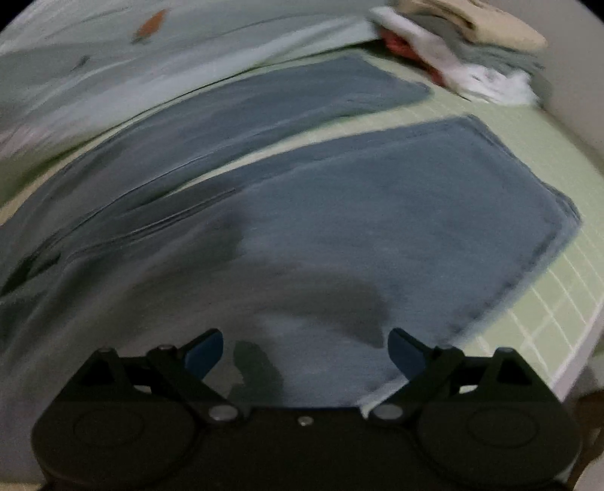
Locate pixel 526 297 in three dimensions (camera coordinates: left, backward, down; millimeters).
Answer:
(-175, -175, 26)

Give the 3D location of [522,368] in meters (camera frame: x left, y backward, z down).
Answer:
(-0.068, -0.066, 0.033)

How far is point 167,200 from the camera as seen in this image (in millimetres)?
234

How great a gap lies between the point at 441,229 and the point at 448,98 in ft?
1.05

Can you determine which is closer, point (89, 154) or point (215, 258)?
point (215, 258)

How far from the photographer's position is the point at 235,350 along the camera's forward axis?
0.16m

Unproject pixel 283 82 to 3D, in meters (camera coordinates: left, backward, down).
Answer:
(0.040, -0.377, -0.287)

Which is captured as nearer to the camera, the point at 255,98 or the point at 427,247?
the point at 427,247

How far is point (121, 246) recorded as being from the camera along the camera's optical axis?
0.679 feet

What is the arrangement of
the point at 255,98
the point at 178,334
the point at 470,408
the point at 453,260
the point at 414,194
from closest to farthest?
the point at 470,408 → the point at 178,334 → the point at 453,260 → the point at 414,194 → the point at 255,98

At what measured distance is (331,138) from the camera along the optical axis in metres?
0.29

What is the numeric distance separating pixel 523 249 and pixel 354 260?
0.16 meters

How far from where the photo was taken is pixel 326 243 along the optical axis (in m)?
0.21

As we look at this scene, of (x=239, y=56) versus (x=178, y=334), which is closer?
(x=178, y=334)

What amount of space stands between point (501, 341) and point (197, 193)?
27.4 cm

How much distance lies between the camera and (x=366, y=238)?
0.21 m

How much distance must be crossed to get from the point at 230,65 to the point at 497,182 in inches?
18.13

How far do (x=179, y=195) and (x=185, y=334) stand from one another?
0.447 ft

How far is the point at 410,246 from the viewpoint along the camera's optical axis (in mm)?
203

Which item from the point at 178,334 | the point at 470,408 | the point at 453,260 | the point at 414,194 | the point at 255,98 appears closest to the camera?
the point at 470,408

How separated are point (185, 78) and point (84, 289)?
1.287 feet

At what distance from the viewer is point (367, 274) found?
0.19 meters

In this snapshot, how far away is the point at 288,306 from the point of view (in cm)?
17.8
